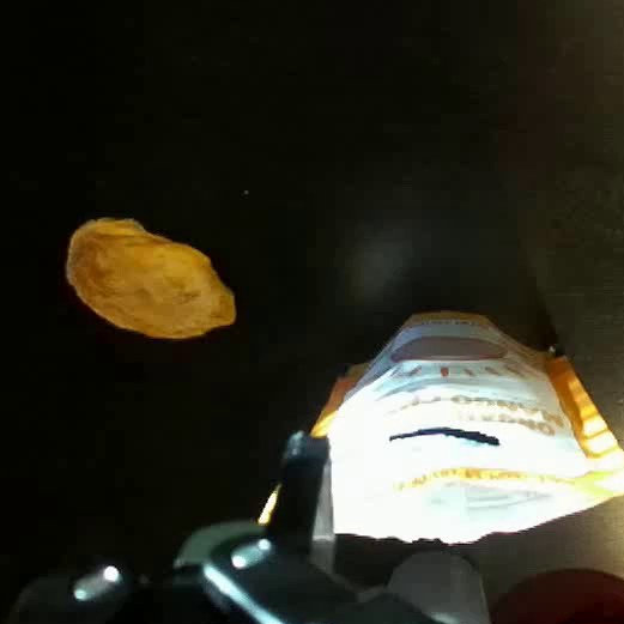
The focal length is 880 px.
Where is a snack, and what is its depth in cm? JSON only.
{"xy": [144, 277], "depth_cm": 48.6}
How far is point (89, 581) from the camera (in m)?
0.11
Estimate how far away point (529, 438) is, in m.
0.38
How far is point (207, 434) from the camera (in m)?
0.53
